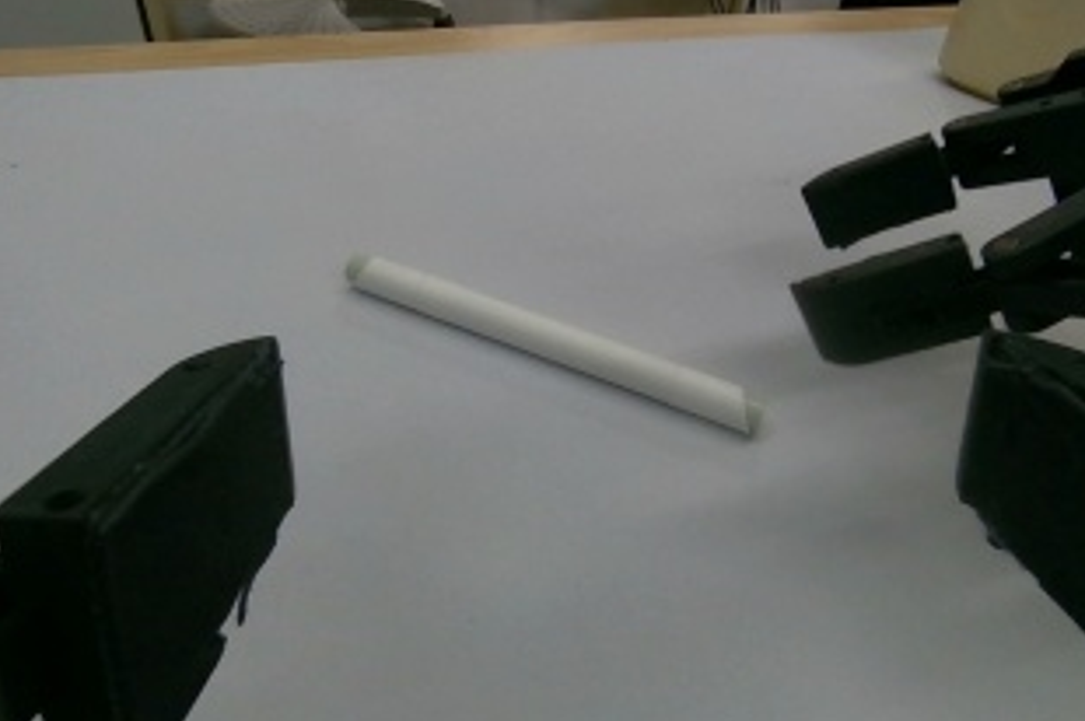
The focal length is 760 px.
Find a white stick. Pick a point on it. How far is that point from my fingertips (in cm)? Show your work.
Where the fingertips would meet: pixel (612, 366), depth ≈ 11.2 cm
White stick: pixel (411, 288), depth ≈ 25.6 cm
Forward = object depth − fingertip depth = 25.6 − 11.2 = 14.4 cm
Right of the fingertips ≈ -5.4 cm
Down from the fingertips ≈ -1.7 cm
Distance = √(forward² + right² + down²) = √(14.4² + (-5.4)² + (-1.7)²) = 15.5 cm
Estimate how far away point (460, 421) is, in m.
0.224
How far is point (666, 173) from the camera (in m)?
0.352
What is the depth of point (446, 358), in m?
0.244
